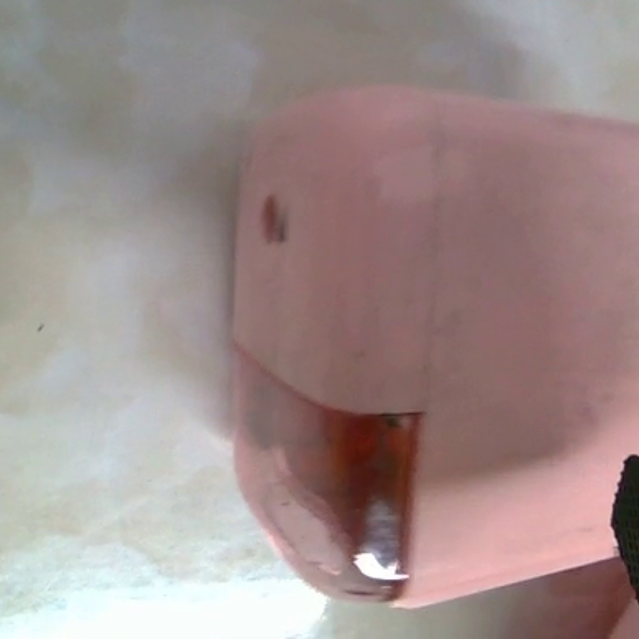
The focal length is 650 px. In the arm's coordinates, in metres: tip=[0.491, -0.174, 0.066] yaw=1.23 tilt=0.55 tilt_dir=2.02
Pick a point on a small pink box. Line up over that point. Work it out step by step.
Small pink box: pixel (458, 263)
Going straight down, the gripper lands at: (280, 461)
Offset right in the image ~ 0.022 m
Offset up in the image ~ 0.032 m
Image right, in the arm's axes = (cos(yaw), sin(yaw)) = (cos(1.23), sin(1.23)) = (0.334, 0.942)
Image up, in the arm's axes = (-sin(yaw), cos(yaw)) = (-0.942, 0.334)
Move = offset right * image right + offset up * image up = 0.022 * (0.334, 0.942) + 0.032 * (-0.942, 0.334) = (-0.023, 0.031) m
New position = tip + move = (0.491, -0.174) + (-0.023, 0.031) = (0.468, -0.143) m
Length of the move = sqrt((-0.023)**2 + 0.031**2) = 0.039 m
Lined up already (within 0.02 m)? 0.039 >= 0.02, so no
